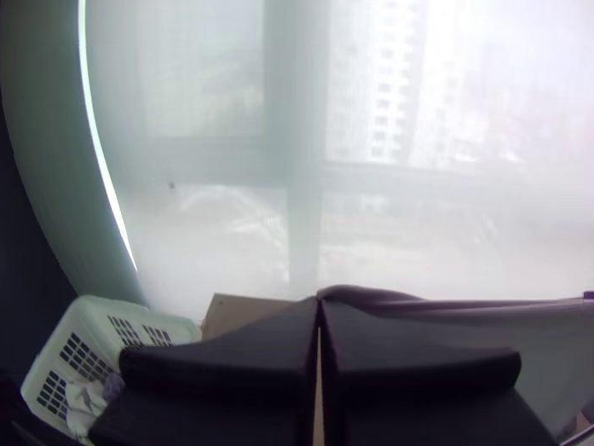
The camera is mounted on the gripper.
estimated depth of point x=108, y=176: 29.2in
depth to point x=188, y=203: 29.6in
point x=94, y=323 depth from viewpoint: 23.9in
